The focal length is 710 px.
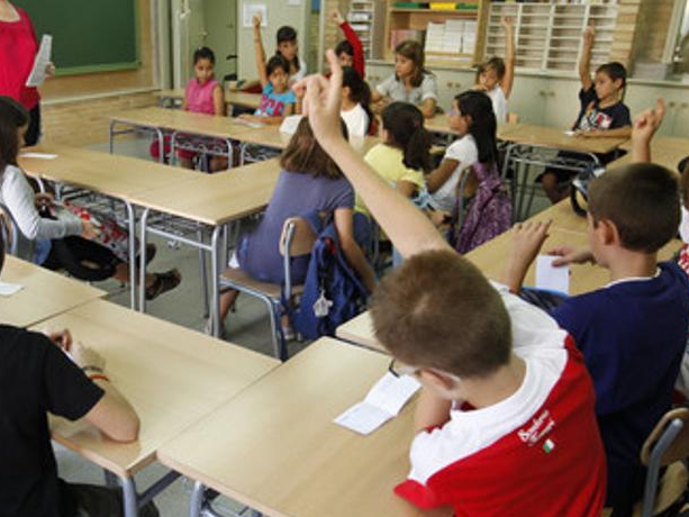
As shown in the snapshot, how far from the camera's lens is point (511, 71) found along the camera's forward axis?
6379 mm

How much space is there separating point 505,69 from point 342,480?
5567mm

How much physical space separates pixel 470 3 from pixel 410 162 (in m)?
4.45

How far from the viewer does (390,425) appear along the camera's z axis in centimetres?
151

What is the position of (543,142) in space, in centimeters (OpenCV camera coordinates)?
(128, -76, 502)

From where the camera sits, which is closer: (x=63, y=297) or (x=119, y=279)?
(x=63, y=297)

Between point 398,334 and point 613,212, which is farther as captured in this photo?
point 613,212

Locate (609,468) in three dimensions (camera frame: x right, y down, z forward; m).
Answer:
(0.57, 0.46, 1.63)

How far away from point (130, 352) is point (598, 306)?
109 centimetres

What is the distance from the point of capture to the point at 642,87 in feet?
20.9

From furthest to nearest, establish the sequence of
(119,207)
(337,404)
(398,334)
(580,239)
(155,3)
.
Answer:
(155,3) > (119,207) > (580,239) > (337,404) > (398,334)

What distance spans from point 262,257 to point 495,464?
1938 mm

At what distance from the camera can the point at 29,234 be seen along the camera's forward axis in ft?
8.96

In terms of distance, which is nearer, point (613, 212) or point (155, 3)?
point (613, 212)

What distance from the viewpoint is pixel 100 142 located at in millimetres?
7873

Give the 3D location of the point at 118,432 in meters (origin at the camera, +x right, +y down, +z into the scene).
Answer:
(-0.45, 0.34, 1.33)

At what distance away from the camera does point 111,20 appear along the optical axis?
25.6 feet

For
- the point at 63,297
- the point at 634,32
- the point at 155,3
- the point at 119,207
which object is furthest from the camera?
the point at 155,3

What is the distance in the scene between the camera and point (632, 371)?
1.57m

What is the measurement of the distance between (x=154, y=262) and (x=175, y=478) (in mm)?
3125

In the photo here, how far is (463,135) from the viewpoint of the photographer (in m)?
4.10

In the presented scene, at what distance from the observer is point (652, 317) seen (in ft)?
5.17

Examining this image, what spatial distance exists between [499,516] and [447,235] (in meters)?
2.93
